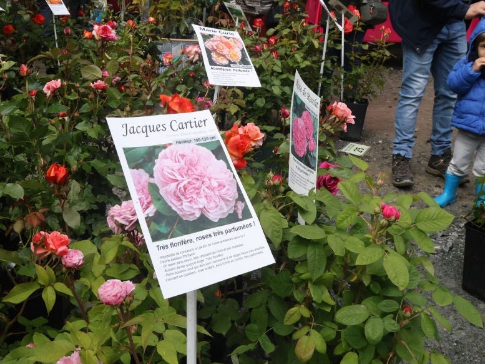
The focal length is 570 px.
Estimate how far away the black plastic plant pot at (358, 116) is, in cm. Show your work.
Endpoints: (358, 99), (349, 141)
True size ~ 33.9 cm
Size in the image = sqrt((358 - 349)**2 + (141 - 99)**2) = 43 px
Distance from the camera = focal length * true size / size in the image = 570 * 33.9 / 43 = 449.4 cm
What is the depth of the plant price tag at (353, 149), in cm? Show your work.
Endpoints: (340, 150), (370, 147)
True size ~ 20.5 cm
Size in the image = sqrt((370 - 340)**2 + (150 - 147)**2) = 30 px
Distance from the camera = focal length * true size / size in the image = 570 * 20.5 / 30 = 389.5 cm
